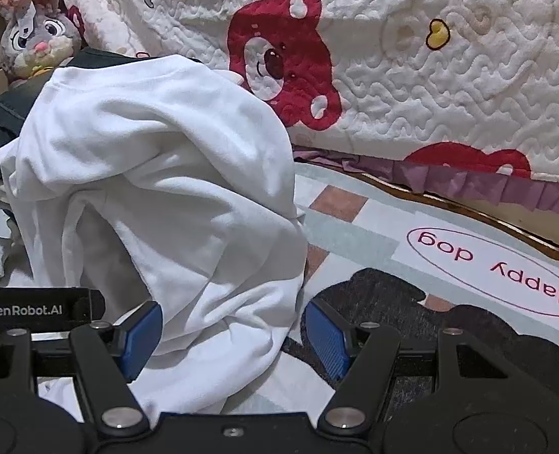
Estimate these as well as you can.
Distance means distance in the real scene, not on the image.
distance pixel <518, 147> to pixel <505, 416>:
48.3 cm
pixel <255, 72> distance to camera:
61.3 cm
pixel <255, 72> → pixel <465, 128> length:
35.8 cm
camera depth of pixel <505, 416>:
5.4 cm
